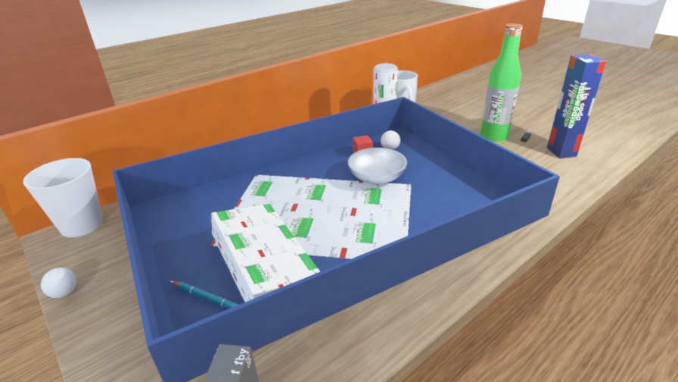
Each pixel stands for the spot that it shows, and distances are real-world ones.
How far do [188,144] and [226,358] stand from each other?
63.3 cm

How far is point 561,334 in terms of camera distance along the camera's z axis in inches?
48.68

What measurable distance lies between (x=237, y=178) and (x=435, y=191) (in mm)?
373

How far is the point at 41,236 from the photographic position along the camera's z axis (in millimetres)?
693

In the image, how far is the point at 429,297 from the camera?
0.554 meters

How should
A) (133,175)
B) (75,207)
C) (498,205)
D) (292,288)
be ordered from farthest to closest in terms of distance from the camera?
(133,175) → (75,207) → (498,205) → (292,288)

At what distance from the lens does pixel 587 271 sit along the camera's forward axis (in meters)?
1.442

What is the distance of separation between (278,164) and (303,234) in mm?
232

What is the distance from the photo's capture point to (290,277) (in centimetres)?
52.8

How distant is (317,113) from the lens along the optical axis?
3.679ft

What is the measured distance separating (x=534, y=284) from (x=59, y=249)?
1.328 metres

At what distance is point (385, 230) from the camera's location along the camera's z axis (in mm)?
668

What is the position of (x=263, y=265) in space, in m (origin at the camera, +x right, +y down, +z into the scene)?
(-0.096, 0.095, 0.542)

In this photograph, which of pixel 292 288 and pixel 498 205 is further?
pixel 498 205

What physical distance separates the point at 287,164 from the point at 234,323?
439 mm

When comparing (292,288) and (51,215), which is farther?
(51,215)

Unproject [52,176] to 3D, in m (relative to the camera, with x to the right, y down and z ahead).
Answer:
(-0.466, -0.023, 0.691)

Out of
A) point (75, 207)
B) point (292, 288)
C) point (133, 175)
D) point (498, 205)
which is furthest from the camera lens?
point (133, 175)

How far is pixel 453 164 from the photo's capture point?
831 millimetres

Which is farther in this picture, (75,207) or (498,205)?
(75,207)

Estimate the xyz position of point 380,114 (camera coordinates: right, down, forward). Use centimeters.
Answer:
(9.0, -16.8, 92.8)

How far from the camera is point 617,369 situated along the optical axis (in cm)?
113.8

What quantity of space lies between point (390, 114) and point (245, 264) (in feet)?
1.757
